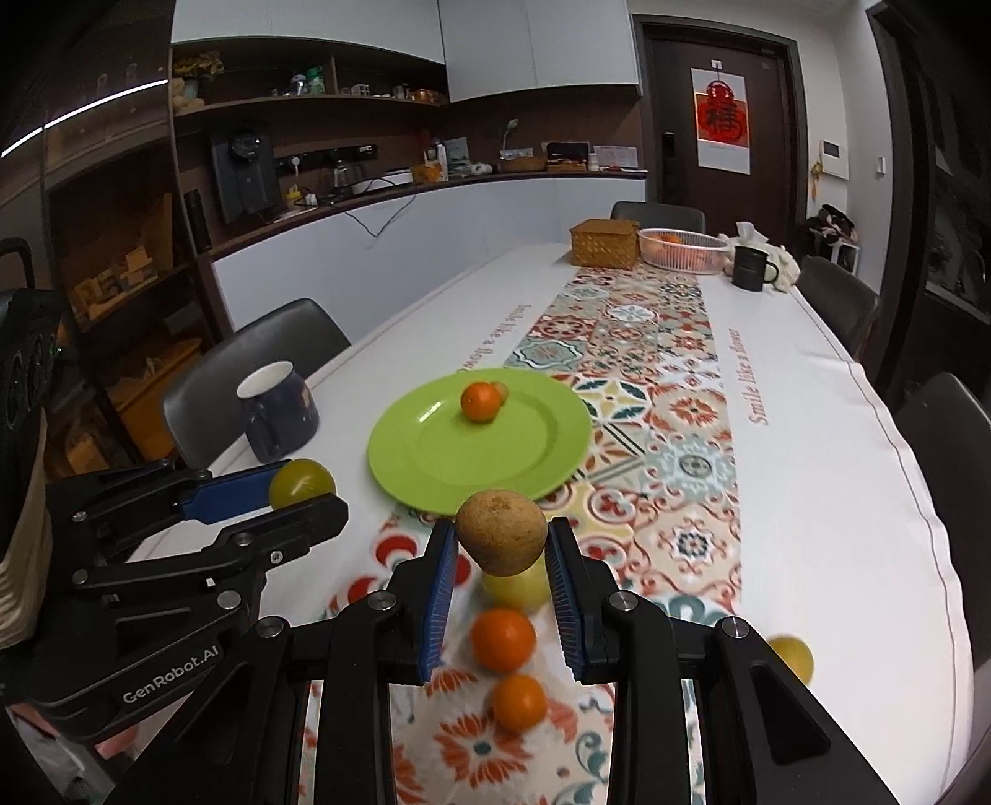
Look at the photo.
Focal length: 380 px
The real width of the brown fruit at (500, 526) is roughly 0.024 m.
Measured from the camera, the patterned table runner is 0.294 m away.
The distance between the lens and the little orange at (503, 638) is 0.189 m.
